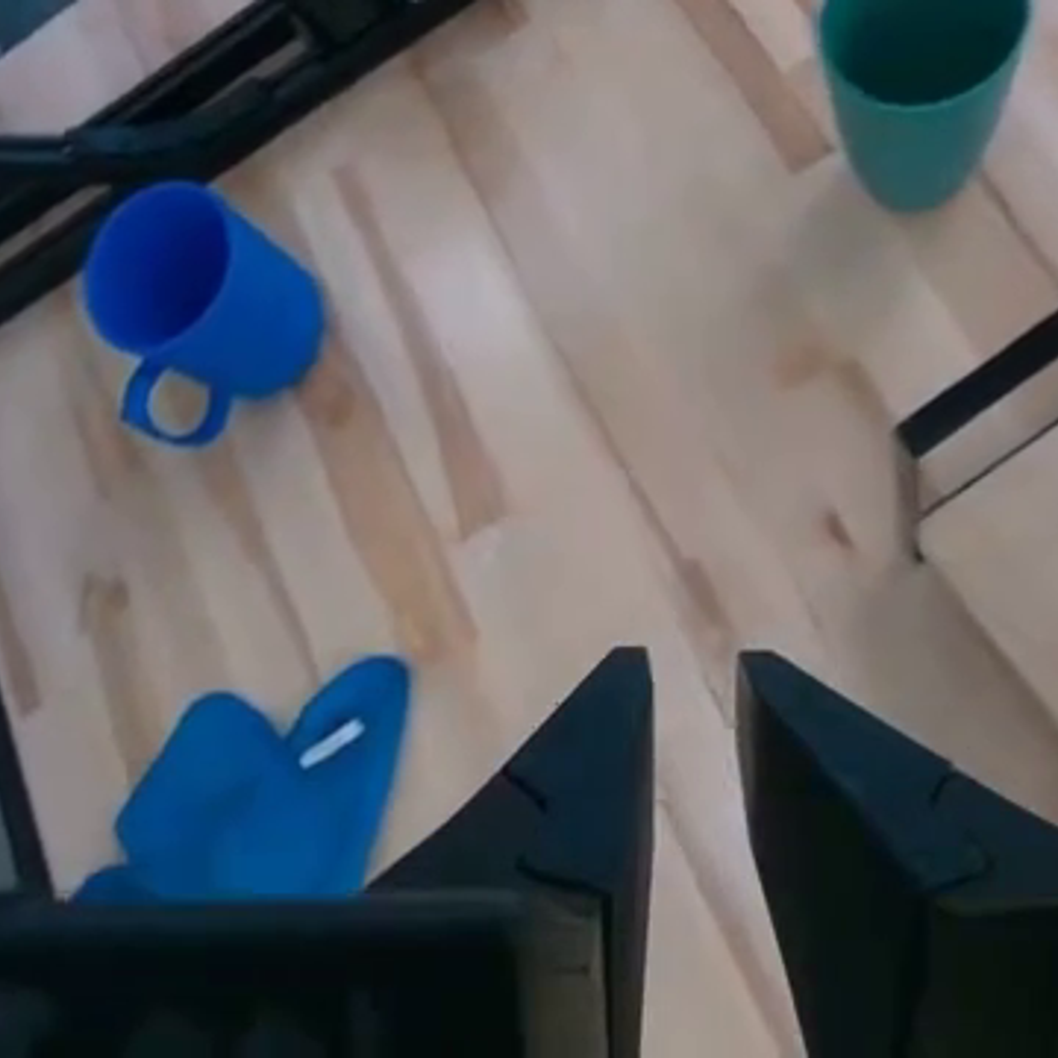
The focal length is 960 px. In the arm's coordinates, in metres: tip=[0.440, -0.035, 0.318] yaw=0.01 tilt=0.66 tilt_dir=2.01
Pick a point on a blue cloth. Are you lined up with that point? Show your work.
Blue cloth: at (248, 827)
Where the gripper would land if lowered vertically: (880, 737)
Error right in the image ≈ -0.294 m
Error up in the image ≈ -0.044 m
Image right, in the arm's axes = (cos(yaw), sin(yaw)) = (cos(0.01), sin(0.01)) = (1.000, 0.010)
Image up, in the arm's axes = (-sin(yaw), cos(yaw)) = (-0.010, 1.000)
Move = error right × image right + error up × image up = -0.294 × (1.000, 0.010) + (-0.044) × (-0.010, 1.000) = (-0.294, -0.047) m
Goal = tip + move = (0.440, -0.035) + (-0.294, -0.047) = (0.146, -0.082) m
Length of the move = √((-0.294)² + (-0.047)²) = 0.298 m
Lined up (within 0.02 m)? 0.298 ≥ 0.02, so no
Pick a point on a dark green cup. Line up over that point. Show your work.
Dark green cup: at (918, 57)
Where the gripper would land if lowered vertically: (880, 737)
Error right in the image ≈ 0.035 m
Error up in the image ≈ 0.282 m
Image right, in the arm's axes = (cos(yaw), sin(yaw)) = (cos(0.01), sin(0.01)) = (1.000, 0.010)
Image up, in the arm's axes = (-sin(yaw), cos(yaw)) = (-0.010, 1.000)
Move = error right × image right + error up × image up = 0.035 × (1.000, 0.010) + 0.282 × (-0.010, 1.000) = (0.032, 0.282) m
Goal = tip + move = (0.440, -0.035) + (0.032, 0.282) = (0.472, 0.247) m
Length of the move = √(0.032² + 0.282²) = 0.284 m
Lined up already (within 0.02 m)? 0.284 ≥ 0.02, so no
